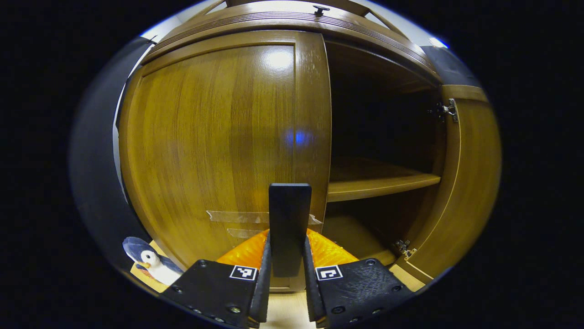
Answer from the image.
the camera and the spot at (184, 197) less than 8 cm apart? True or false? false
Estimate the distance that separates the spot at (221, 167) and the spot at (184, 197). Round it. 6 cm
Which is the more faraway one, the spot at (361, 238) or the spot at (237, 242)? the spot at (361, 238)
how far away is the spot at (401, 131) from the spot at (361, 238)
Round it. 36 cm
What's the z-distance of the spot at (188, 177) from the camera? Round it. 12 cm
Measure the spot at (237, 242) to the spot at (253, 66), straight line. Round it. 21 cm
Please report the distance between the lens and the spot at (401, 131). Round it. 26 cm
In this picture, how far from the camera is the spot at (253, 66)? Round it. 10 cm
